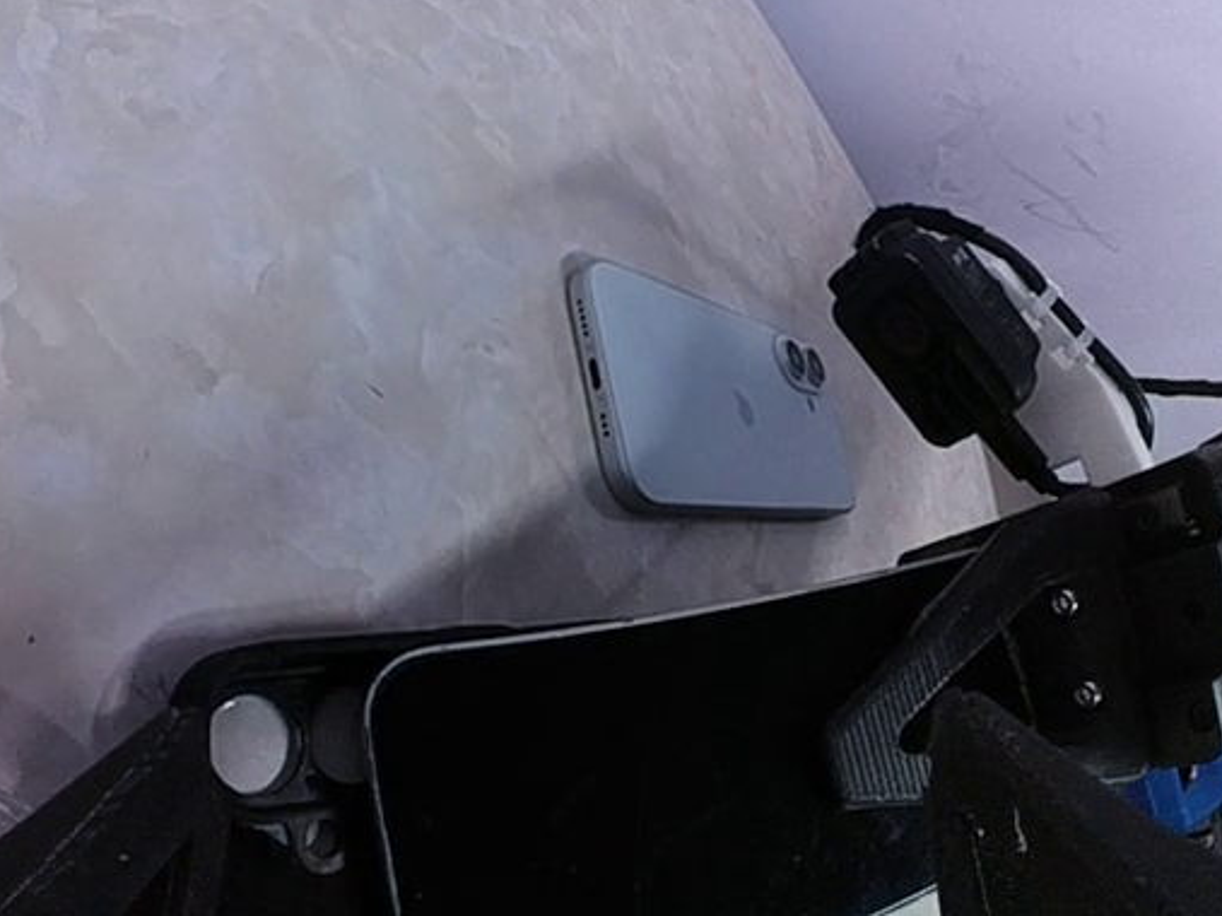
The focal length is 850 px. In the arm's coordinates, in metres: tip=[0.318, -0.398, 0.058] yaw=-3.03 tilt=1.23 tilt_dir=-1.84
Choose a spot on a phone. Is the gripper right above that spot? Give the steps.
Phone: pixel (709, 403)
Where the gripper would land: (384, 777)
Gap right in the picture ≈ 0.110 m
Gap up in the picture ≈ 0.114 m
Picture right, in the arm's axes = (cos(yaw), sin(yaw)) = (cos(-3.03), sin(-3.03)) = (-0.994, -0.111)
Picture up, in the arm's axes = (-sin(yaw), cos(yaw)) = (0.111, -0.994)
Move = gap right × picture right + gap up × picture up = 0.110 × (-0.994, -0.111) + 0.114 × (0.111, -0.994) = (-0.097, -0.126) m
Goal = tip + move = (0.318, -0.398) + (-0.097, -0.126) = (0.221, -0.524) m
Distance to move = √((-0.097)² + (-0.126)²) = 0.159 m
Lined up (within 0.02 m)? 0.159 ≥ 0.02, so no
